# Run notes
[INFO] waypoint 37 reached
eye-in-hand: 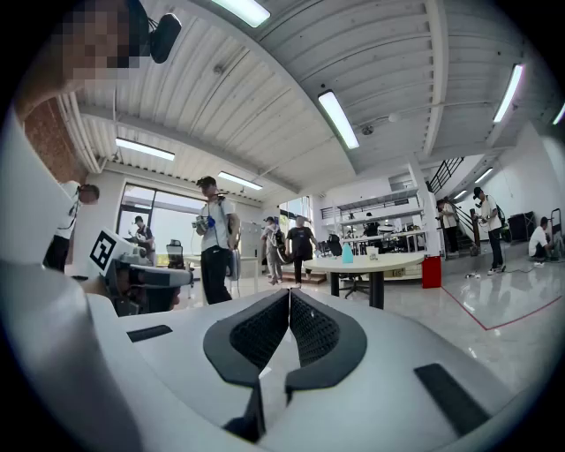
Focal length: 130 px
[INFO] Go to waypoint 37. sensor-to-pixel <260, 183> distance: 3.97 m
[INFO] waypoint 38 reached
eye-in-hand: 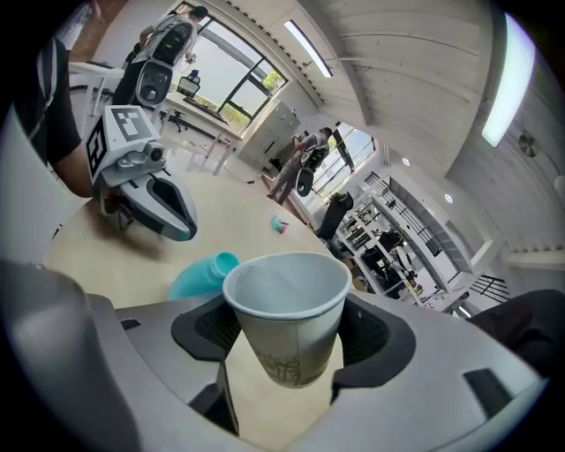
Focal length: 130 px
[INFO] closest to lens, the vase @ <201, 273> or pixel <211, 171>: the vase @ <201, 273>
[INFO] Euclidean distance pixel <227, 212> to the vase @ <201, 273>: 0.27 m
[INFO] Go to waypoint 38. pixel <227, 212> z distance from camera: 0.35 m
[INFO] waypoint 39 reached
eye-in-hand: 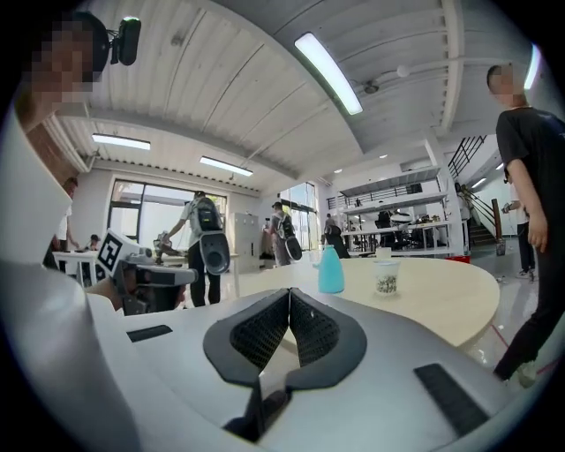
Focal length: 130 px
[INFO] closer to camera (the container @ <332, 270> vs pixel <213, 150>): the container @ <332, 270>
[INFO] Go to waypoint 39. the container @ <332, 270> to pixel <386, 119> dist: 2.90 m
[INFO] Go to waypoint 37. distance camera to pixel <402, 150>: 2.30 m
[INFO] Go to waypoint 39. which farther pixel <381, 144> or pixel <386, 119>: pixel <381, 144>
